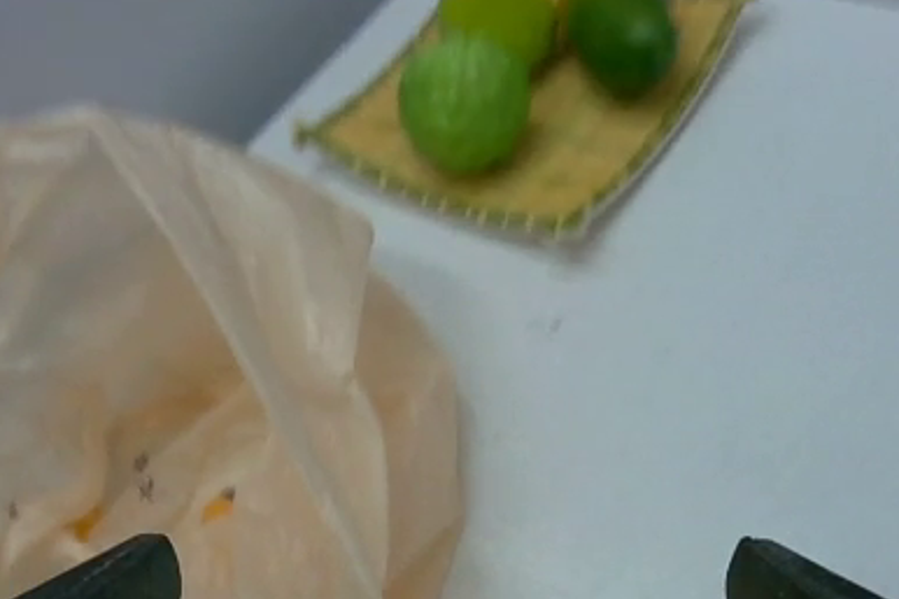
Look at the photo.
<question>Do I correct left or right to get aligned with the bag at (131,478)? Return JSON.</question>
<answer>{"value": "left"}</answer>
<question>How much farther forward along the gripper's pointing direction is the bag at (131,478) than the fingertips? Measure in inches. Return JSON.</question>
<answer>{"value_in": 8.3}</answer>
